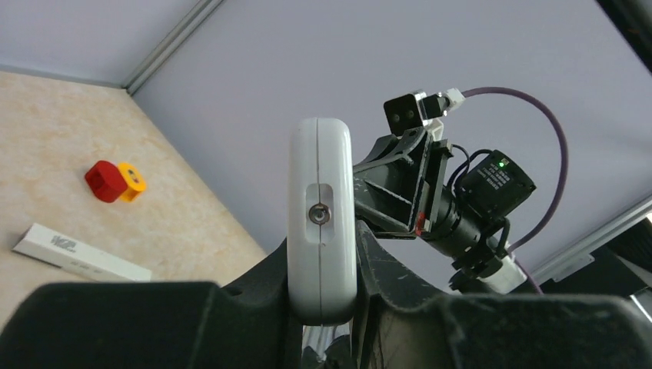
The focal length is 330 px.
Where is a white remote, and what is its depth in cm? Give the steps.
Location: (322, 261)
Endpoints: (321, 118), (321, 324)
Apparent size = 324 - 118 = 206 px
Real size ~ 5.5 cm
Distance = focal length * real size / apparent size = 330 * 5.5 / 206 = 8.8 cm
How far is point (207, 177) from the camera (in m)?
0.879
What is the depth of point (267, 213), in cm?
88.0
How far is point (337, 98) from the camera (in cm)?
81.2
